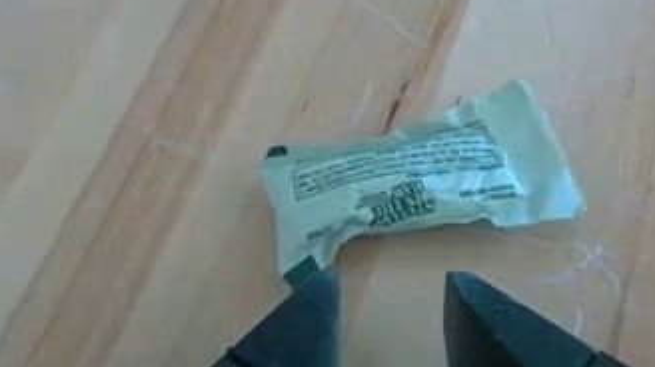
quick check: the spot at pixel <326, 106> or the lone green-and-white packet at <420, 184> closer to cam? the lone green-and-white packet at <420, 184>
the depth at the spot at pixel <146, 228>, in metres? Its depth is about 0.139 metres.
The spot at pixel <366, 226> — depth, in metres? Maybe 0.121 metres.
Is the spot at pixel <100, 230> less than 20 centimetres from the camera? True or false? true
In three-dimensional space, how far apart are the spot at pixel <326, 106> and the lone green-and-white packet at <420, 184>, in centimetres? The distance is about 3.4 centimetres.
